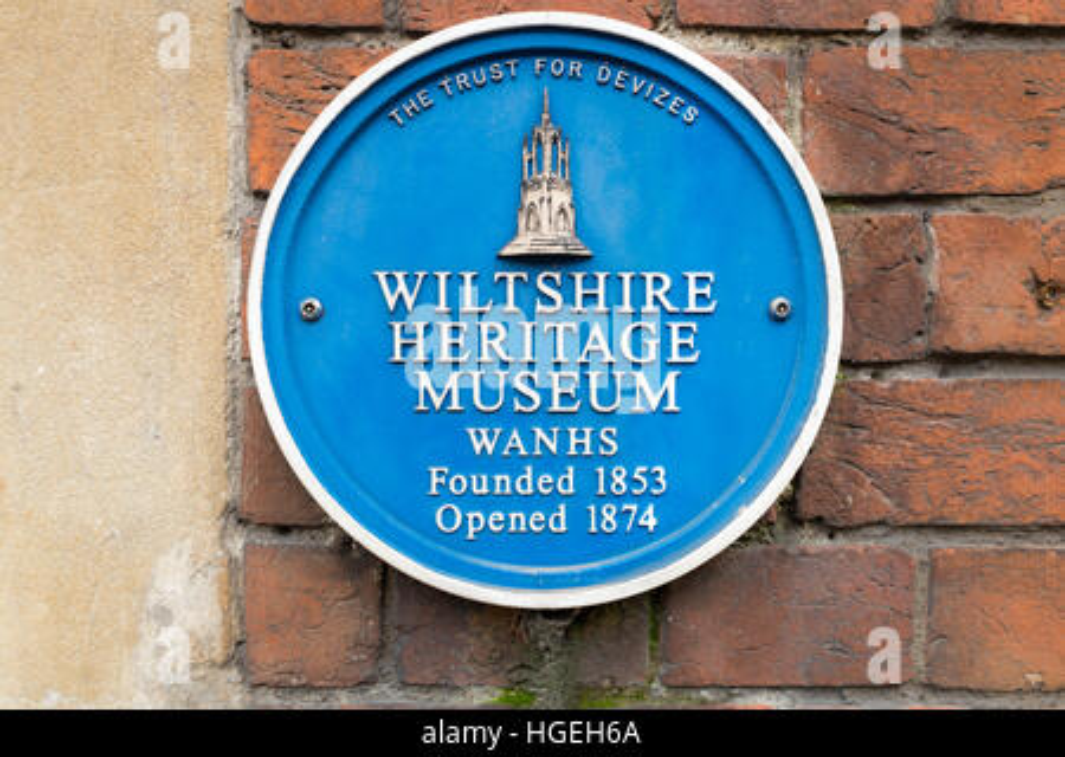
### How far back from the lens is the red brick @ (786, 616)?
73.6 centimetres.

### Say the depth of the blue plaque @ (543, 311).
71.0 centimetres.

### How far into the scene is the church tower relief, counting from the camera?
70.1 centimetres.

